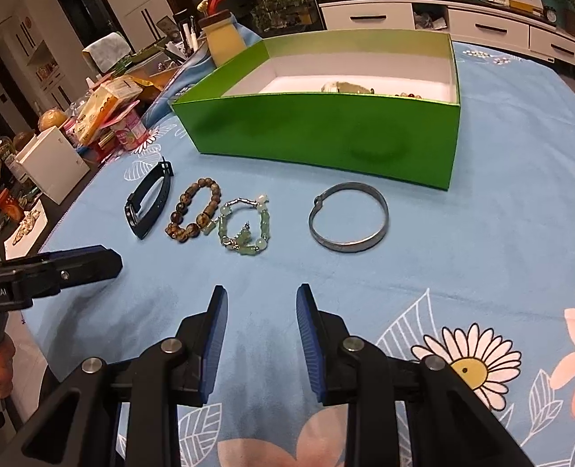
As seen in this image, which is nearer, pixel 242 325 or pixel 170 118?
pixel 242 325

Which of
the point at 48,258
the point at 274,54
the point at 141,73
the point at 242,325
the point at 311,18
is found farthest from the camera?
the point at 311,18

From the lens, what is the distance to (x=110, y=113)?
0.354 m

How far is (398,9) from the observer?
1.156 metres

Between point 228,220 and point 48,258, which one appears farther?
point 228,220

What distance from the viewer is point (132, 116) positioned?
36.5cm

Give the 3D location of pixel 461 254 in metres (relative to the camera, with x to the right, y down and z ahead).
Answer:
(0.115, 0.015, 0.155)

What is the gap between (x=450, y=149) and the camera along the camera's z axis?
6.17 inches

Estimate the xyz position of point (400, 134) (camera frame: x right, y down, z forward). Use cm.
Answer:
(7.9, -6.7, 16.9)

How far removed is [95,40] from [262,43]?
389.2 cm

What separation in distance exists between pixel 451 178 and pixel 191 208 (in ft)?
0.768

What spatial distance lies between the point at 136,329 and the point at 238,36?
1.618 feet

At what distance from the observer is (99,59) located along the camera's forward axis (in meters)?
0.451

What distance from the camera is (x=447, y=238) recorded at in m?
0.165

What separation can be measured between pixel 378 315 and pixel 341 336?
0.072m

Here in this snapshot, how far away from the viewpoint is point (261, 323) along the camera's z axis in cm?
16.6

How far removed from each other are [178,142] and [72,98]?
153.59 inches

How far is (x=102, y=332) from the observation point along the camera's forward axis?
0.187 meters

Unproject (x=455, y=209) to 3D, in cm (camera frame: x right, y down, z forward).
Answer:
(12.4, -1.6, 17.6)

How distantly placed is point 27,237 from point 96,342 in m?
0.395

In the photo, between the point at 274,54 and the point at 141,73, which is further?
the point at 141,73

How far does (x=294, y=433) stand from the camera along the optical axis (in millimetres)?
120

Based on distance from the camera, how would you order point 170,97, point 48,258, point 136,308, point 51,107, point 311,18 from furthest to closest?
point 51,107
point 311,18
point 170,97
point 136,308
point 48,258
